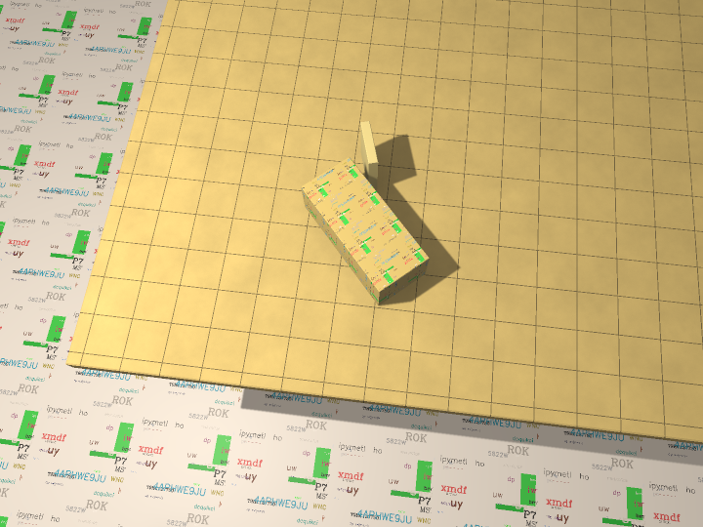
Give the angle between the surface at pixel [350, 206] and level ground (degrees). 0
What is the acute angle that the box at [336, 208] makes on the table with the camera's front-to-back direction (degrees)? 31
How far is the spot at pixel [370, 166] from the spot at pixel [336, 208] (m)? 0.08
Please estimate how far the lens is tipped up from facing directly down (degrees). 20
